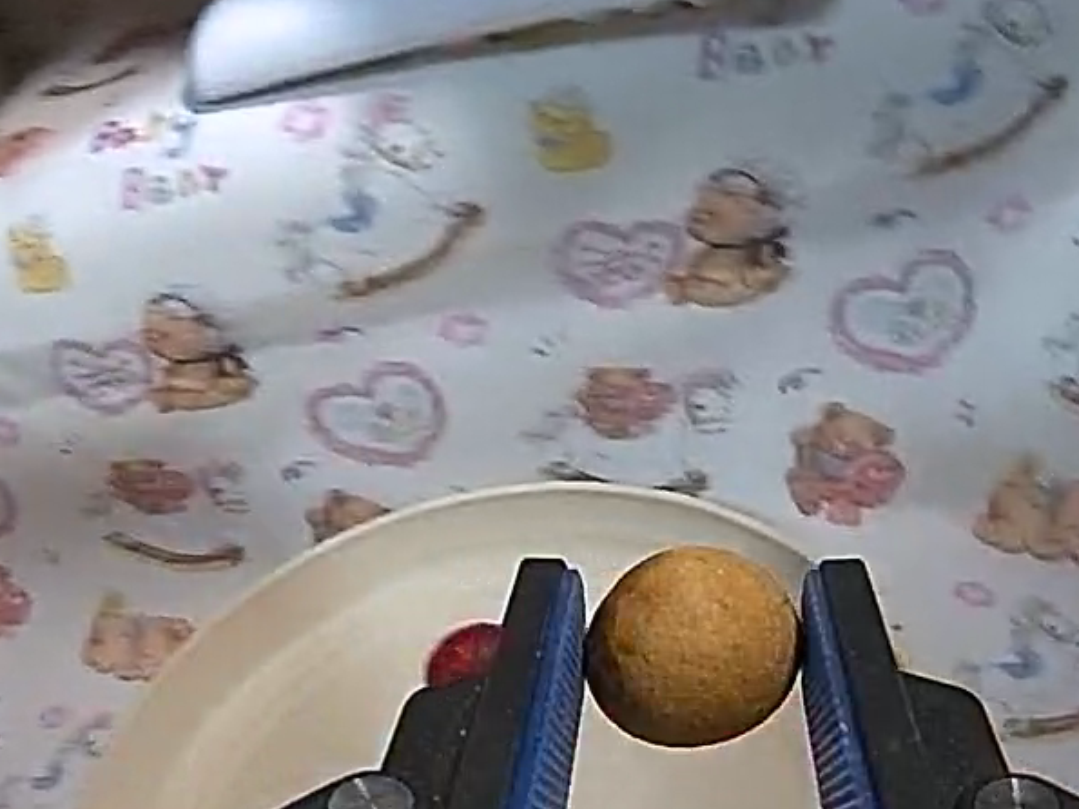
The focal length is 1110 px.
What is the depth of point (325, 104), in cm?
22.6
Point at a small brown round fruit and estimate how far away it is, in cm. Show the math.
Pixel: (691, 644)
Opposite edges: (693, 546), (693, 746)
Size in the image = 746 − 546 = 200 px
Actual size ≈ 2.2 cm
Distance = focal length × actual size / size in the image = 1110 × 2.2 / 200 = 12.2 cm
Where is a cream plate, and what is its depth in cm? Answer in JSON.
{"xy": [256, 711], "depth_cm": 25.4}
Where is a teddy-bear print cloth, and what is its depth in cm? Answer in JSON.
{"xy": [1052, 238], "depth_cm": 26.0}
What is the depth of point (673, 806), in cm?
22.3
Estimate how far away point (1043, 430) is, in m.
0.279
